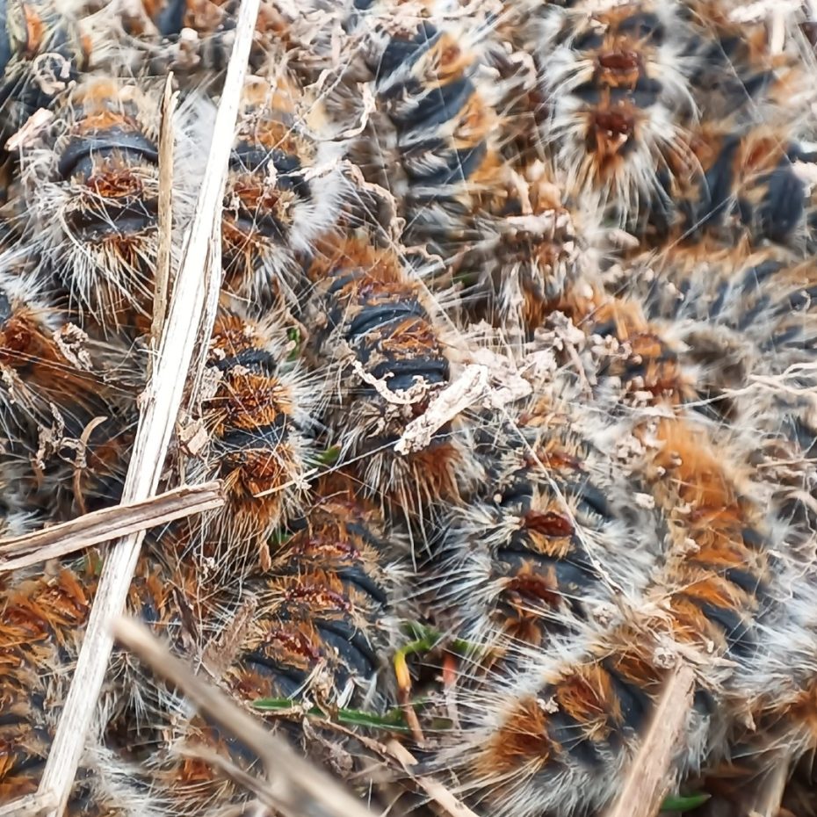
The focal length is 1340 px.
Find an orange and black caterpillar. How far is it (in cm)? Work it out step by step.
Pixel: (303, 639)
Edges: (198, 813), (379, 510)
Apparent size = √((379 − 198)² + (813 − 510)²) = 353 px
True size ≈ 1.5 cm
Depth = focal length × true size ÷ apparent size = 1340 × 1.5 ÷ 353 = 5.7 cm
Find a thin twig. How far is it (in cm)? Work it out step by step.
Pixel: (163, 214)
Edges: (155, 346), (171, 72)
Apparent size = √((171 − 155)² + (346 − 72)²) = 274 px
True size ≈ 1.1 cm
Depth = focal length × true size ÷ apparent size = 1340 × 1.1 ÷ 274 = 5.4 cm
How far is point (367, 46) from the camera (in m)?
0.062
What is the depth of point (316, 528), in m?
0.059
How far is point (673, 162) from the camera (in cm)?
6.3
